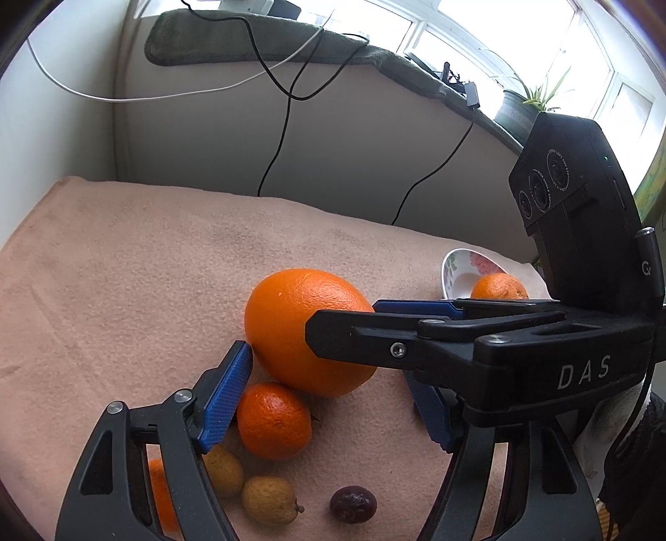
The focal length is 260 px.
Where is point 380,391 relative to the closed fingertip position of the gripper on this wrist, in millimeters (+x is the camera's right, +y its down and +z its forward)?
(35, 41, 25)

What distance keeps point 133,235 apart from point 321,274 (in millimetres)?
157

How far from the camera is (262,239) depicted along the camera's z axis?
0.669ft

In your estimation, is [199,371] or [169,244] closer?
[199,371]

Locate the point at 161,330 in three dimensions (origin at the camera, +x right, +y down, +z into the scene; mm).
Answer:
(-100, 32, 129)

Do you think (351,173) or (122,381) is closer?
(122,381)

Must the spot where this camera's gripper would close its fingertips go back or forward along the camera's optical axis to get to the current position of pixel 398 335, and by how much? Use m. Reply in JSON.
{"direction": "back", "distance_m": 0.055}

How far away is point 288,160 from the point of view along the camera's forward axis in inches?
13.50

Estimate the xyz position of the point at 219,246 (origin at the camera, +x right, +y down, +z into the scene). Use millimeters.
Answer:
(-84, -24, 185)

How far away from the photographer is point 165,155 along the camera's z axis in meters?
0.295

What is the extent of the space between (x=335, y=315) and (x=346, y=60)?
0.318 metres

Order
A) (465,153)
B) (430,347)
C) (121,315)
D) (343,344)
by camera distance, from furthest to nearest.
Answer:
1. (465,153)
2. (121,315)
3. (343,344)
4. (430,347)

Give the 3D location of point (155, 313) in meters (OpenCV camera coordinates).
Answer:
(-0.108, 0.023, 0.133)

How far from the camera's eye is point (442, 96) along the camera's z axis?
0.284 meters

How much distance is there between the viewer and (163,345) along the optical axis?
12.4cm

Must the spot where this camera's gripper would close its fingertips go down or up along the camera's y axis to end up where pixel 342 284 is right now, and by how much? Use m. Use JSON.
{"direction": "up", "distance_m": 0.031}

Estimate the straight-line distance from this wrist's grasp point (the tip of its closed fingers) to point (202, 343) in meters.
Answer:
0.074

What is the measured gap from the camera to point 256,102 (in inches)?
10.55

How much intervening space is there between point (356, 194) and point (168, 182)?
1.016 ft

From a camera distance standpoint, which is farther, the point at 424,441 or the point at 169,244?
the point at 169,244

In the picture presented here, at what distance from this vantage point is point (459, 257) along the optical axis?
0.820ft

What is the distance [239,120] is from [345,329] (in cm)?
32.5

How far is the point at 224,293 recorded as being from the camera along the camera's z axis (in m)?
0.161

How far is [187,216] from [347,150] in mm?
254

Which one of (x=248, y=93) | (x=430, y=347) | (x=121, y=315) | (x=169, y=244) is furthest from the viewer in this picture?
(x=248, y=93)

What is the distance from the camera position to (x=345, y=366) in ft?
0.350

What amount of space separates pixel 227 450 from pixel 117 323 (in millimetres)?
101
